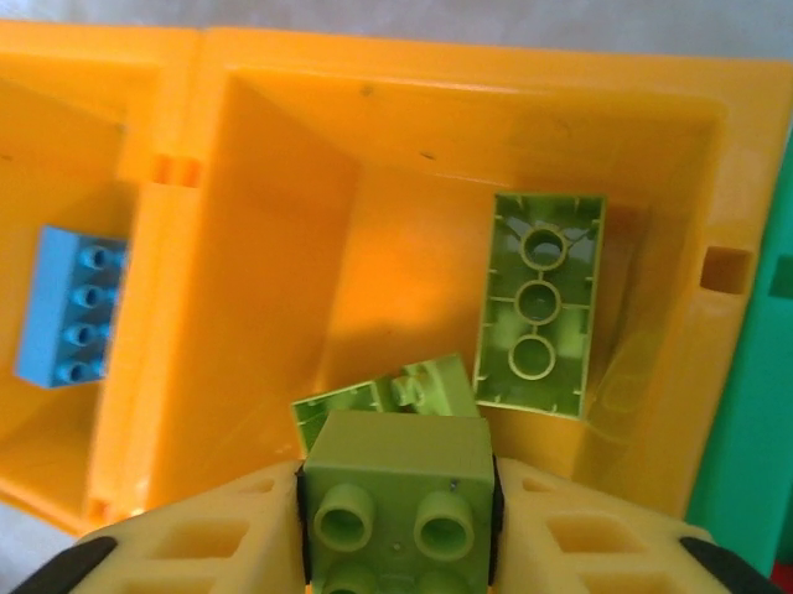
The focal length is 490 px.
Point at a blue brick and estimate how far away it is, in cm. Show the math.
Location: (72, 297)
Edges: (56, 386), (85, 236)
Size in the image = √((85 - 56)² + (386 - 236)²) = 153 px
Real size ≈ 6.3 cm
Depth = focal length × real size / size in the image = 490 × 6.3 / 153 = 20.2 cm
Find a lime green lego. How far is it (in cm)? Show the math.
Location: (538, 312)
Edges: (527, 408), (552, 196)
Size in the image = √((552 - 527)² + (408 - 196)²) = 213 px
Real size ≈ 6.2 cm
Depth = focal length × real size / size in the image = 490 × 6.2 / 213 = 14.3 cm
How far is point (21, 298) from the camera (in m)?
0.20
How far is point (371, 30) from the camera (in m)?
0.18
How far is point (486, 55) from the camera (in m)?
0.09
